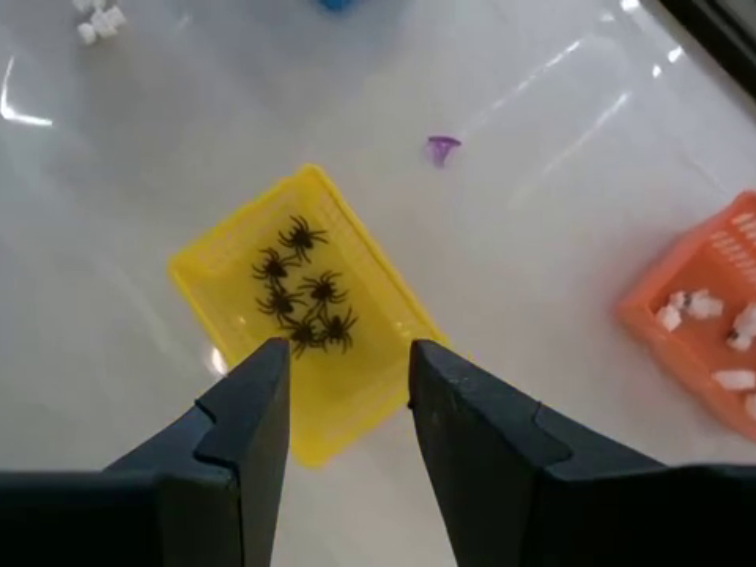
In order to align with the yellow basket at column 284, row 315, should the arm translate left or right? left
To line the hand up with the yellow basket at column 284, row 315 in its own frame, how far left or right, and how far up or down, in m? left 0.031 m, down 0.093 m
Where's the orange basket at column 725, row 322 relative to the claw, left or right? right
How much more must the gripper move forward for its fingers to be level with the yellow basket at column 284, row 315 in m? 0.230 m
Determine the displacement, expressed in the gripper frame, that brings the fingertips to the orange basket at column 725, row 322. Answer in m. right 0.290 m, down 0.103 m, forward 0.240 m
